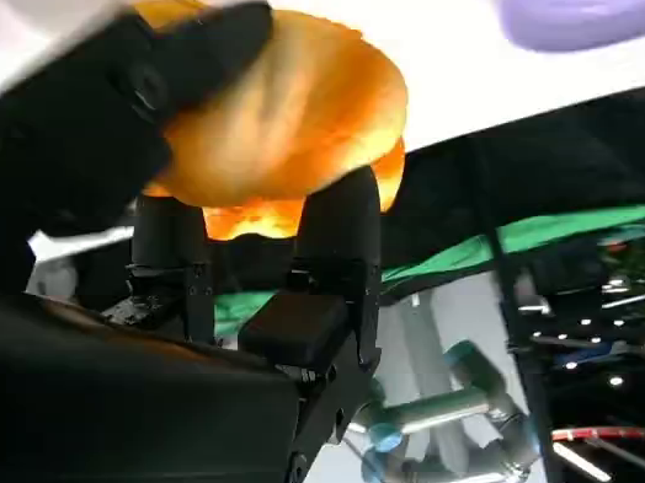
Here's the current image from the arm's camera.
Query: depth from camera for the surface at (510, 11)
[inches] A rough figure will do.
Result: 9in
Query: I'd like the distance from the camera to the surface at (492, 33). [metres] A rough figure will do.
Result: 0.28m
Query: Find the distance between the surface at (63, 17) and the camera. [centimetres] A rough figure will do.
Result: 18cm
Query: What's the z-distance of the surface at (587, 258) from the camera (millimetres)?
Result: 3098mm
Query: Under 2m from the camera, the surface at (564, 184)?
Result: yes
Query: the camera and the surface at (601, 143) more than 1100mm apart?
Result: no
